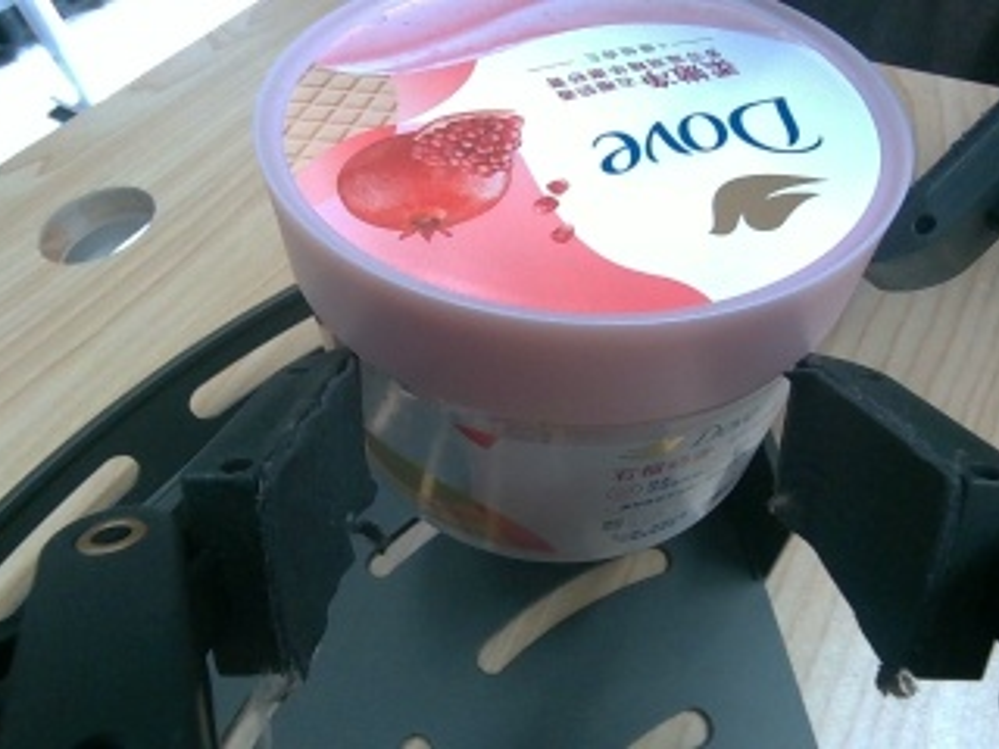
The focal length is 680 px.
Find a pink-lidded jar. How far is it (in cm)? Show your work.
Position in the image: (588, 179)
Opposite edges: (301, 280), (856, 280)
Size in the image = 856 - 301 = 555 px
Real size ≈ 6.7 cm
Depth = focal length · real size / size in the image = 680 · 6.7 / 555 = 8.2 cm
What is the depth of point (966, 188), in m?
0.101
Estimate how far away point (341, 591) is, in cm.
18.4
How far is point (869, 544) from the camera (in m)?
0.072
